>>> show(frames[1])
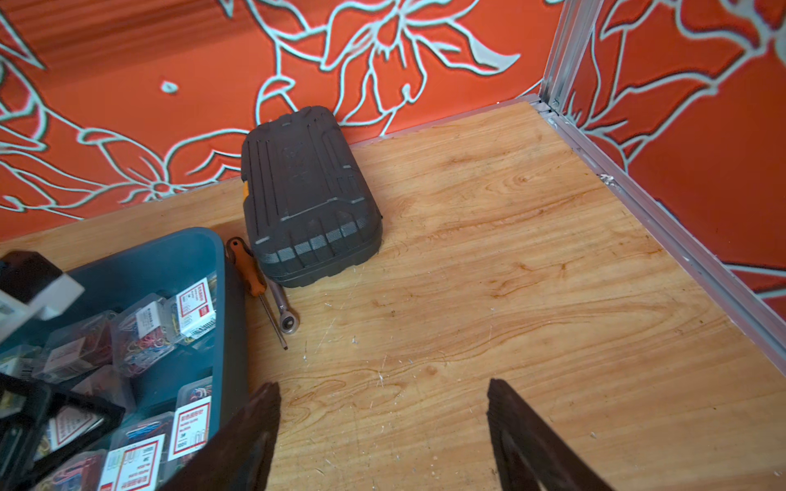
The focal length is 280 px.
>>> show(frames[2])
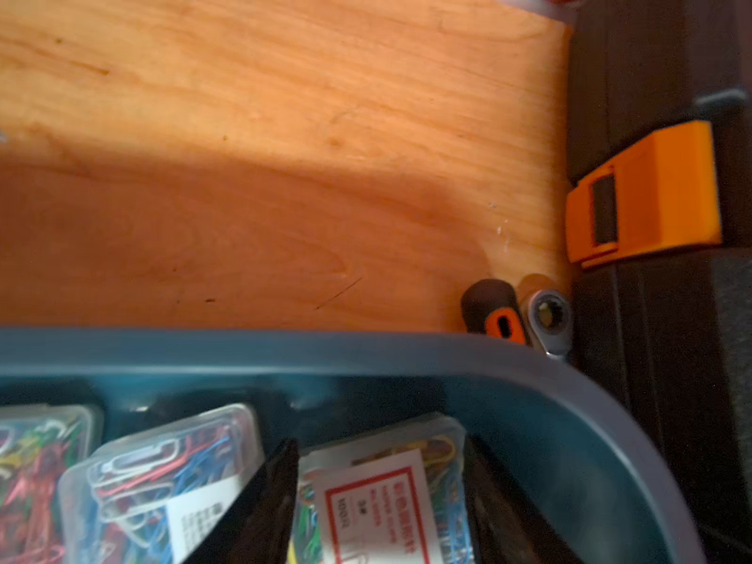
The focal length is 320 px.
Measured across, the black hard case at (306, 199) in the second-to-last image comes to 5.4 in.
